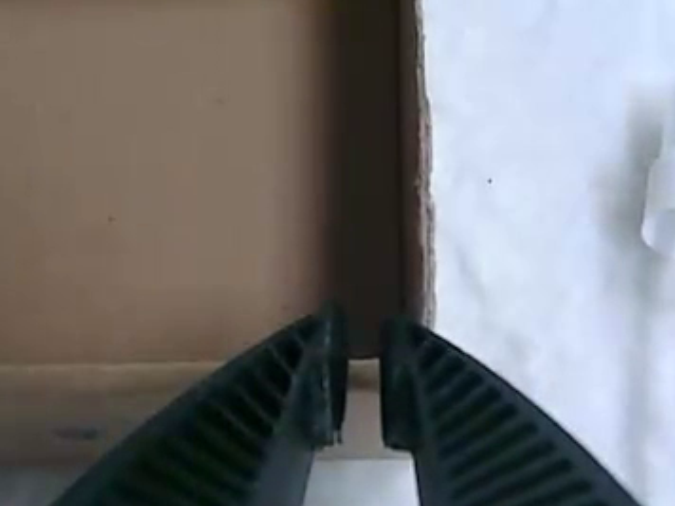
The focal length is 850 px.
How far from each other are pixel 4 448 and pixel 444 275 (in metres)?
0.104

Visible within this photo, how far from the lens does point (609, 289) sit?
0.663ft

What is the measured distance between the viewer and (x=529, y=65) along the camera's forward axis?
0.235 metres

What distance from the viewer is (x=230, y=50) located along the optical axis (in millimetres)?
248

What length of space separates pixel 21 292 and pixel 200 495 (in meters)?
0.139

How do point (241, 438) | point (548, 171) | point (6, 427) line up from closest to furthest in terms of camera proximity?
point (241, 438), point (6, 427), point (548, 171)

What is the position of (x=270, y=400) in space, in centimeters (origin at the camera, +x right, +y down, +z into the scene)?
(-0.9, 2.0, 12.0)

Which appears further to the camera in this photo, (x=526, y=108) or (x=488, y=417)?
(x=526, y=108)

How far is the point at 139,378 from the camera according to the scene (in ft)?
0.486

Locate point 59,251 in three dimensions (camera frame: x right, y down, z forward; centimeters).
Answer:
(-7.1, -0.1, 22.4)

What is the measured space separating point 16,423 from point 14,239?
0.234 feet

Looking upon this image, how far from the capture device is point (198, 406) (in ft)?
0.375

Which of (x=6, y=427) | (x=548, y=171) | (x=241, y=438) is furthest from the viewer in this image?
(x=548, y=171)

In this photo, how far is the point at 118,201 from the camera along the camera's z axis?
0.229 meters

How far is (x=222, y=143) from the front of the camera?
0.771 ft

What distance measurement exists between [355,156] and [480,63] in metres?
0.045

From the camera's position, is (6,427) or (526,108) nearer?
(6,427)

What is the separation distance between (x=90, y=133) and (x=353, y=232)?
79mm

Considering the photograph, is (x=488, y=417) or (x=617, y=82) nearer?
(x=488, y=417)

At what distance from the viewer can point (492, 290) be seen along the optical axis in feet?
0.672

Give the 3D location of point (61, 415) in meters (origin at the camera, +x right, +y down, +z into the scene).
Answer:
(-0.051, 0.030, 0.164)

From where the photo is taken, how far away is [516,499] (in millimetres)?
96

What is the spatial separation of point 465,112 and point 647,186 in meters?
0.053
